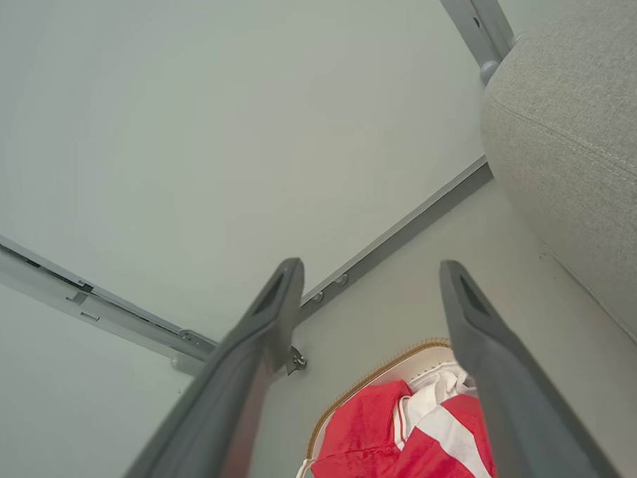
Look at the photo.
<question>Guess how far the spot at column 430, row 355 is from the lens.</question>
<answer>460 millimetres</answer>
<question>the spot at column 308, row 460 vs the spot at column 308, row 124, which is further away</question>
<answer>the spot at column 308, row 124</answer>
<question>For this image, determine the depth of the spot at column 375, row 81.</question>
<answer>623 millimetres</answer>
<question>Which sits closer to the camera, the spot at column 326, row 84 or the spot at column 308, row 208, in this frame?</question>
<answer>the spot at column 326, row 84</answer>
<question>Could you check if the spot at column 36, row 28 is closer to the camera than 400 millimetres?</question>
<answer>nope</answer>
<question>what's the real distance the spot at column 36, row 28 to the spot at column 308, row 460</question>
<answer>778 millimetres</answer>
